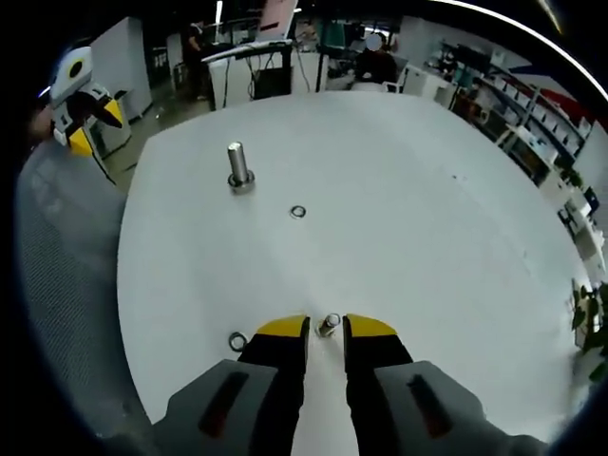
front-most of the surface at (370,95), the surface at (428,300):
the surface at (428,300)
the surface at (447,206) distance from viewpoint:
27 cm
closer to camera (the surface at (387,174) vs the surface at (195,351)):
the surface at (195,351)
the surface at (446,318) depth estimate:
17 cm
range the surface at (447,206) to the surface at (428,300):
17 cm
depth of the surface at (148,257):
18 cm
